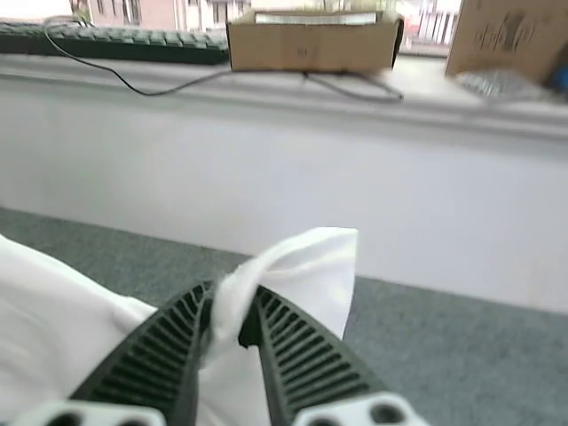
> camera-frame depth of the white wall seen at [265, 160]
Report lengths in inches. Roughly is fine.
22 in
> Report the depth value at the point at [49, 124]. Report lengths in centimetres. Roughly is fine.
63 cm
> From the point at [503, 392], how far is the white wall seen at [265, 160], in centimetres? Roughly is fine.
39 cm
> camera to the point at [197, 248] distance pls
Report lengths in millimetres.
643 mm
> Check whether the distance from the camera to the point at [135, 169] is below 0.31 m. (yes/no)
no
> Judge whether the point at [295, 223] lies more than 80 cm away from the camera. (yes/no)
no
